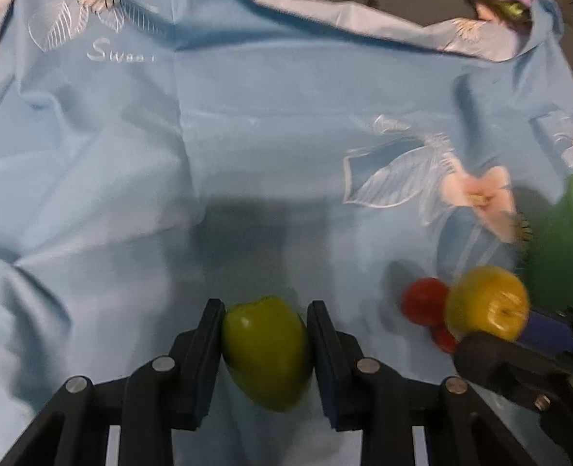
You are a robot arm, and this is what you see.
Operator: Depth of point column 233, row 47 minus depth of point column 171, row 125?
A. 6.1 centimeters
B. 3.1 centimeters
C. 12.0 centimeters
D. 1.6 centimeters
Robot: C
Operator: How much distance separates the camera from point column 263, row 217?
A. 15.6 centimeters
B. 7.8 centimeters
C. 31.0 centimeters
Robot: A
Operator: What distance is there between point column 263, row 217 and point column 171, row 125?
A. 23.7 centimeters
B. 10.8 centimeters
Robot: B
Operator: Which one's further back, point column 293, row 170 or point column 223, row 142?
A. point column 223, row 142
B. point column 293, row 170
Robot: A
Operator: What's the z-distance of point column 203, row 214 from the camera?
A. 6.5 centimeters
B. 14.1 centimeters
C. 3.0 centimeters
Robot: B
Operator: I need to know: is point column 330, row 221 over 10 centimeters from the camera?
A. No
B. Yes
Robot: B
